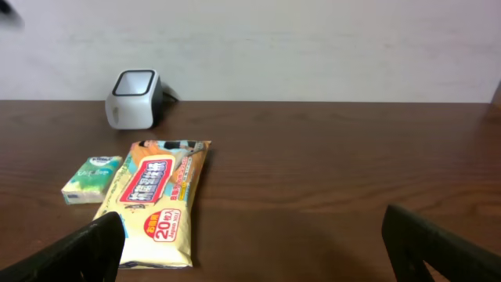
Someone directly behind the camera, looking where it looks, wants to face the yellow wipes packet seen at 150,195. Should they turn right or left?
left
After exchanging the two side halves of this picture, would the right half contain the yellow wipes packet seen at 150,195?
yes
